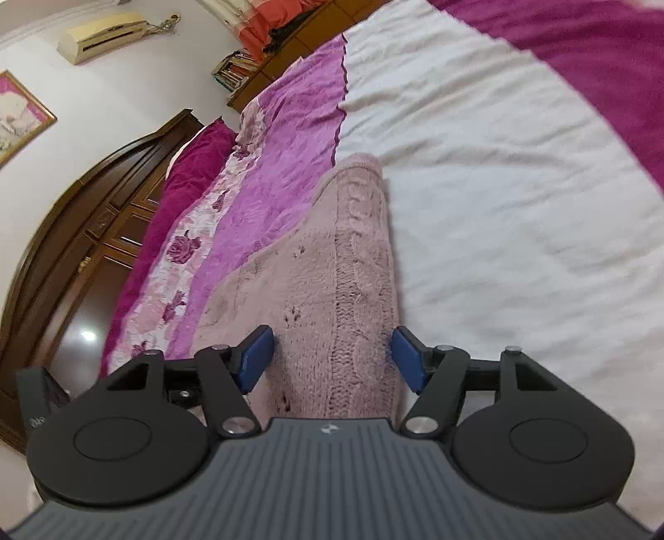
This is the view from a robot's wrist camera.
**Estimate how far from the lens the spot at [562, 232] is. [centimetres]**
11.9 centimetres

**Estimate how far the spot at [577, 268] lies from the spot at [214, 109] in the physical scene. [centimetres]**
257.2 centimetres

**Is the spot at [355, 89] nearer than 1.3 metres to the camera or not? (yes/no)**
yes

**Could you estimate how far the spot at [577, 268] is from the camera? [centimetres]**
10.4 centimetres

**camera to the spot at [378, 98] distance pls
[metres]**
0.434 metres

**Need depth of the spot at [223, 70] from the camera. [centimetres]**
221.7 centimetres

